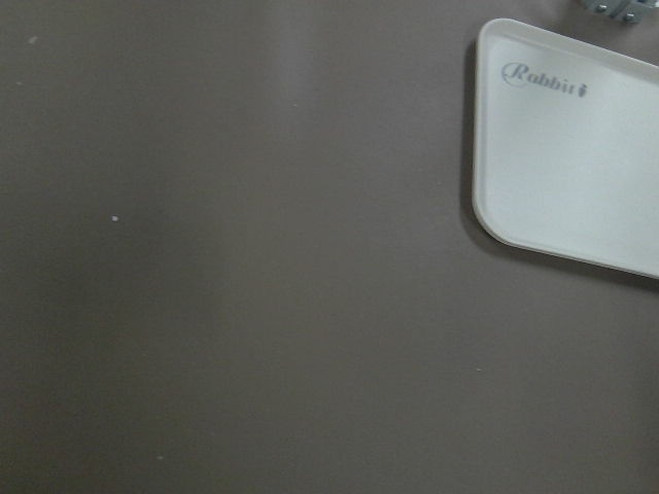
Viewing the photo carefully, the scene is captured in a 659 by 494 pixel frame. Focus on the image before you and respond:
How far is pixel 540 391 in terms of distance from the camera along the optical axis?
343mm

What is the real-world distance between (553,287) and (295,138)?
0.230 meters

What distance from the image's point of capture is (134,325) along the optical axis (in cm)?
29.7

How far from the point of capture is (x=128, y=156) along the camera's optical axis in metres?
0.329

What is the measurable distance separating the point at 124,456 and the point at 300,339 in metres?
0.123

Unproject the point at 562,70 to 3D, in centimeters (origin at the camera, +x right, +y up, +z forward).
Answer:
(21.7, 16.8, 44.6)

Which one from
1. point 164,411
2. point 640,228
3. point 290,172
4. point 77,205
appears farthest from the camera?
point 640,228

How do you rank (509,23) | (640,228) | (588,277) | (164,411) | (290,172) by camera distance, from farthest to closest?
1. (509,23)
2. (640,228)
3. (588,277)
4. (290,172)
5. (164,411)

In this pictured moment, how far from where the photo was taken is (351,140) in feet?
1.222

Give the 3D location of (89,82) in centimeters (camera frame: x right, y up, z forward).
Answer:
(-17.1, 11.9, 33.9)

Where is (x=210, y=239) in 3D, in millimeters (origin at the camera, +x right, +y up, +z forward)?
(-81, 7, 324)

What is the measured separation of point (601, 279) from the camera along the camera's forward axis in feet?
1.261

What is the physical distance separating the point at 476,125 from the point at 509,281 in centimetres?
13.5

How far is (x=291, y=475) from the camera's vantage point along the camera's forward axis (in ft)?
0.953

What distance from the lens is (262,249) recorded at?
12.99 inches

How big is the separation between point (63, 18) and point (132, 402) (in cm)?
28.1

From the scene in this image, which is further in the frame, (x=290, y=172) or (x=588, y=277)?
(x=588, y=277)

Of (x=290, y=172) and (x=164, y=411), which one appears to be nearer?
(x=164, y=411)

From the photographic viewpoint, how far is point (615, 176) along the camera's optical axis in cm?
42.1

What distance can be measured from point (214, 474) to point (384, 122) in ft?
0.917

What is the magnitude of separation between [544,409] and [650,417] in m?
0.090

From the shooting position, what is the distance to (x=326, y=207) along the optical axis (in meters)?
0.350

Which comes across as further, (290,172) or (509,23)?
(509,23)
